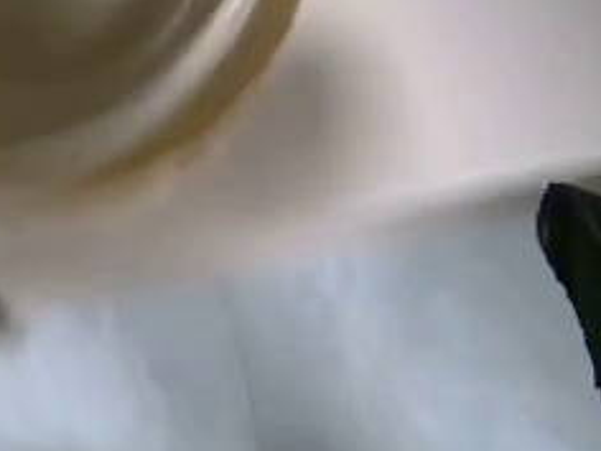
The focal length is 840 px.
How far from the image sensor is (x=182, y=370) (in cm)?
65.0

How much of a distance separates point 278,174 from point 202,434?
0.45 metres

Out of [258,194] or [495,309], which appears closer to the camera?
[258,194]

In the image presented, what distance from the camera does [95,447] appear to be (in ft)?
2.16

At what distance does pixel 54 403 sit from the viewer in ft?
2.18

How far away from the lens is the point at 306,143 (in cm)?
24.2

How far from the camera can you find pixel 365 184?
0.781ft

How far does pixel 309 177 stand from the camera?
242mm

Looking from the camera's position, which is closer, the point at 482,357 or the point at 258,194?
the point at 258,194

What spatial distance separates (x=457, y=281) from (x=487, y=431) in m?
0.11

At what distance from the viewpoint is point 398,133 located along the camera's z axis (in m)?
0.24

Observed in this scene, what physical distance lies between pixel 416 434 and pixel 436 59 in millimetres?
441

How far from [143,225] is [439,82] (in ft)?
0.31

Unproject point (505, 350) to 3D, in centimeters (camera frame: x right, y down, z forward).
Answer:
(14.2, 8.8, 62.1)

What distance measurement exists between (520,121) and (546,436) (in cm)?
43.7

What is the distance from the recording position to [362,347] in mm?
634

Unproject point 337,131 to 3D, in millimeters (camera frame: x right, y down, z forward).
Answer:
(9, -27, 240)

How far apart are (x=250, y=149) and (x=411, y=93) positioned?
1.88 inches

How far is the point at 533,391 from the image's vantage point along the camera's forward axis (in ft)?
2.03

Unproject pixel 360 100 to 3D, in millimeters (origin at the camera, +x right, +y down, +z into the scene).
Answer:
(16, -35, 239)
